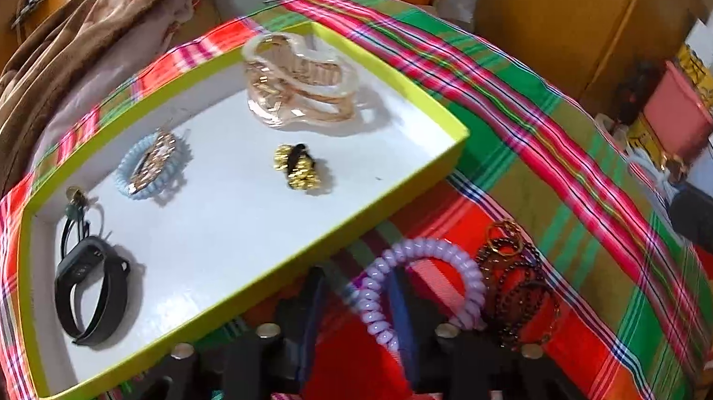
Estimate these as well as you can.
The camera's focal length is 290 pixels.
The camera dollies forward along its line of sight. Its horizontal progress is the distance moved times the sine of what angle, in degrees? 29
